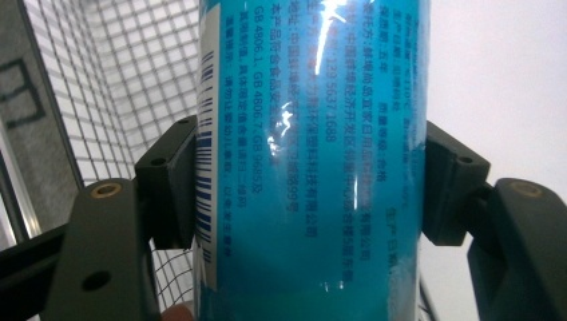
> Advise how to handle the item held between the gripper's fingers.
Grip its sides gently but firmly.
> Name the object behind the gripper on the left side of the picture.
A white mesh basket.
> What depth would a depth sensor at the camera report for the spot at (x=272, y=226) (millimetres)?
Approximately 70 millimetres.
> please estimate depth for the blue can at (x=310, y=166)
(Unit: millimetres)
Approximately 69 millimetres.
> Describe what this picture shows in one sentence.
A black two-fingered gripper holds a shiny blue cylindrical package with printed text and a barcode, with a white mesh basket behind it.
